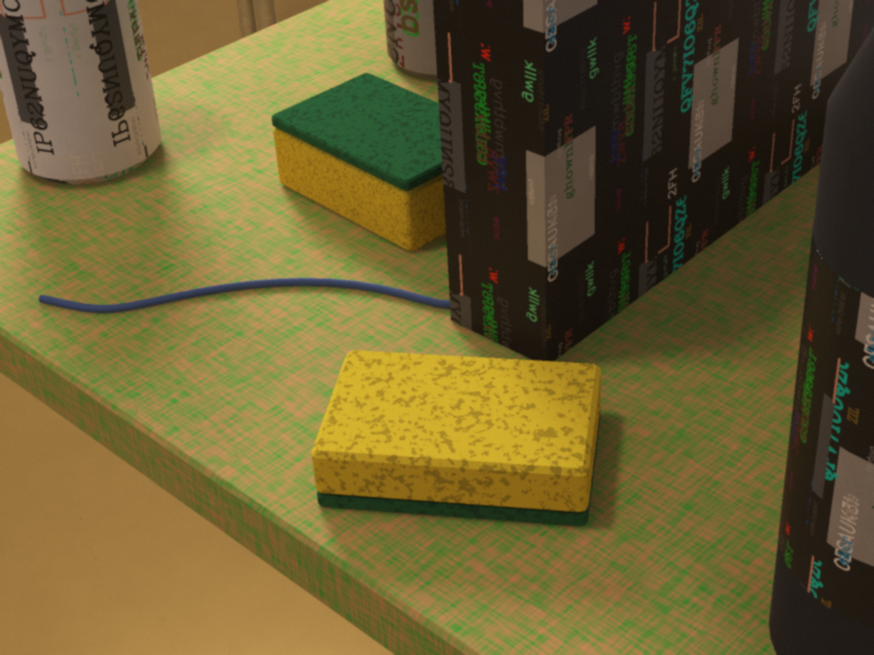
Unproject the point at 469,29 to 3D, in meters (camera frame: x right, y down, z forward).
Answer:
(0.012, -0.109, 0.541)

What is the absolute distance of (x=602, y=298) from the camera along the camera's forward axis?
61.5cm

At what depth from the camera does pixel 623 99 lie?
57.1 centimetres

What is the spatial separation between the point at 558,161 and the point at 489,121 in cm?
3.0

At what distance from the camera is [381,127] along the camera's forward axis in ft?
2.29

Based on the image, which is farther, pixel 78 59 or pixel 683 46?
pixel 78 59

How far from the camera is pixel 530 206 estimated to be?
563 mm

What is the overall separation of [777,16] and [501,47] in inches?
6.47

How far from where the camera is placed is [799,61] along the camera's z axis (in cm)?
66.9

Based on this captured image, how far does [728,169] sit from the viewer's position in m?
0.66

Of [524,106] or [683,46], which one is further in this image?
[683,46]

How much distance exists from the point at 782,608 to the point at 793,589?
0.56 inches

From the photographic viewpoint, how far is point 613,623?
1.598 ft

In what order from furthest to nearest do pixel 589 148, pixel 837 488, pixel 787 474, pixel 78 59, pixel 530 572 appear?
pixel 78 59 → pixel 589 148 → pixel 530 572 → pixel 787 474 → pixel 837 488

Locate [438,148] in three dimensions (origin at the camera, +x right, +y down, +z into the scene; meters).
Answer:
(0.001, -0.082, 0.678)

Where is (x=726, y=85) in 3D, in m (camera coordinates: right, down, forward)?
(0.123, -0.103, 0.627)

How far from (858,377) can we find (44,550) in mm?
1441

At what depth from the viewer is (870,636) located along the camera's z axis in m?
0.43

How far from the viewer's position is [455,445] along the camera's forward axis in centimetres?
52.4

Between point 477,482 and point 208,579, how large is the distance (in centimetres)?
117.4

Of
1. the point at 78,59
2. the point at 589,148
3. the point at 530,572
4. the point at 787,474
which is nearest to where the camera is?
the point at 787,474

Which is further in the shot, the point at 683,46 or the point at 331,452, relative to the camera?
the point at 683,46

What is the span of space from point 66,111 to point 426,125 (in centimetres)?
17.6
